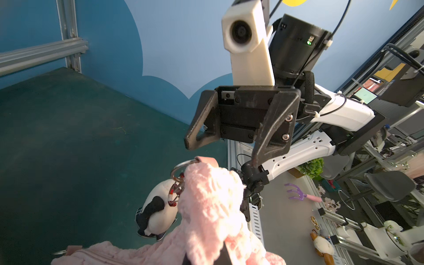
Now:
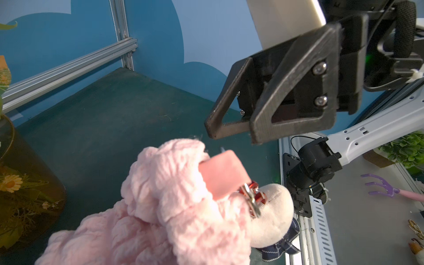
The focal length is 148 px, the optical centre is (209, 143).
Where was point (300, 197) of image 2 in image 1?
[242, 205]
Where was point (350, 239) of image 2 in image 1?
[275, 235]
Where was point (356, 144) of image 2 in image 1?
[278, 165]
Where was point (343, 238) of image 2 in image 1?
[270, 235]
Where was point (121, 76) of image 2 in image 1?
[65, 78]
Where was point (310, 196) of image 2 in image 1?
[249, 203]
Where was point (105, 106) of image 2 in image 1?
[41, 113]
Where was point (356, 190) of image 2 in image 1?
[281, 195]
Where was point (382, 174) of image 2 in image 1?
[297, 183]
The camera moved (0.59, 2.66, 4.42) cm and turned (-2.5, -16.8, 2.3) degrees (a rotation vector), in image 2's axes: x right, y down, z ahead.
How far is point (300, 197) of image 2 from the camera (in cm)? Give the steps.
In image 1: (242, 205)
Lens distortion: small, but non-square pixels can throw off triangulation
Depth ≈ 41.2 cm
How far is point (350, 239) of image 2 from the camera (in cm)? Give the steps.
In image 1: (275, 235)
Lens distortion: small, but non-square pixels can throw off triangulation
Depth ≈ 38.3 cm
